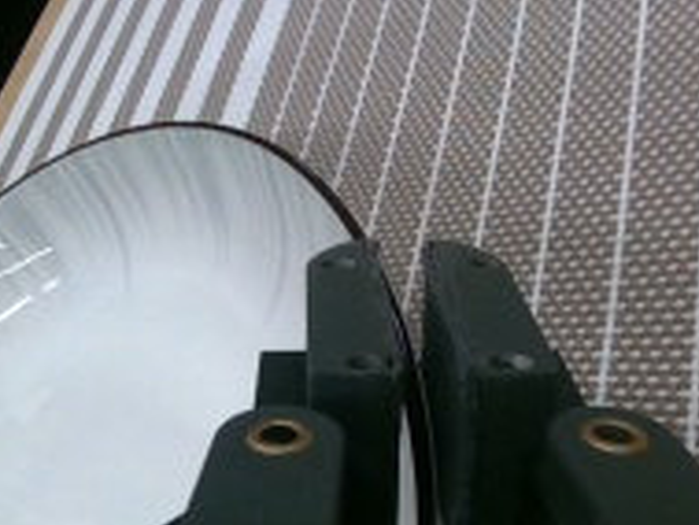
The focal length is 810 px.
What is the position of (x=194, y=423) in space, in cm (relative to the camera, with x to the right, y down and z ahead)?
(-3.1, 3.2, 15.9)

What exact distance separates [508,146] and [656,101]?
0.088 ft

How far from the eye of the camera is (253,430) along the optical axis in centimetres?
6.8

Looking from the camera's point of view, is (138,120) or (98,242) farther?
(138,120)

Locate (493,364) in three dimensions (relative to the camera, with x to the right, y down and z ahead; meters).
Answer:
(0.013, 0.010, 0.076)

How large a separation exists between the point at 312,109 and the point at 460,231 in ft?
0.205

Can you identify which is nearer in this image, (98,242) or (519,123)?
(519,123)

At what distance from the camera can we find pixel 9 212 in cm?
18.6

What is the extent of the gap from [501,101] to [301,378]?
3.61 inches

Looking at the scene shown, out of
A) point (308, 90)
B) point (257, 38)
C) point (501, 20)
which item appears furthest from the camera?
point (257, 38)

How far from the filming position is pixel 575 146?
14.0 cm

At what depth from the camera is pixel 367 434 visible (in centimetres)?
7.3

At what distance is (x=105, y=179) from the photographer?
180 mm

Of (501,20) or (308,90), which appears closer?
(501,20)

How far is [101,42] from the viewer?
0.966 feet

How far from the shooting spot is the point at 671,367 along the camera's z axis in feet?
0.365

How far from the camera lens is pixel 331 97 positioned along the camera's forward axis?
0.190 meters

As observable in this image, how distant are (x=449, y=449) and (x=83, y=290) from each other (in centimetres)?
13.1

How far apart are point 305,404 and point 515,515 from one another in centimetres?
2.2

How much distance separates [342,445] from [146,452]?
0.107 metres

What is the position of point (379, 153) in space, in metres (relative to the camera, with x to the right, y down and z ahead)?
(0.006, -0.023, 0.170)

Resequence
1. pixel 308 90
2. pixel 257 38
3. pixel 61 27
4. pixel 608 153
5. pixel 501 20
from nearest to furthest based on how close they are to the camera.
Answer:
pixel 608 153
pixel 501 20
pixel 308 90
pixel 257 38
pixel 61 27

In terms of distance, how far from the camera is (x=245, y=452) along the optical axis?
65 mm
